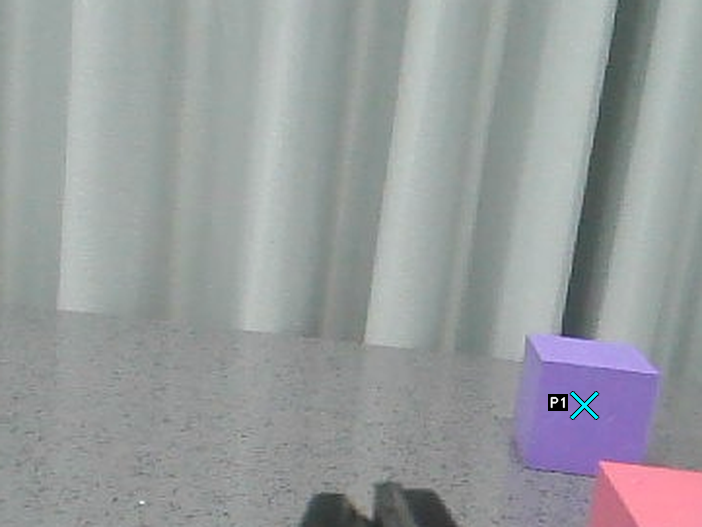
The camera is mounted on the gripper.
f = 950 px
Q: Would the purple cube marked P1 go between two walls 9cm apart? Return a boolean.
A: true
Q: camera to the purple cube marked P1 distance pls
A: By my estimate, the purple cube marked P1 is 49.3cm from the camera.
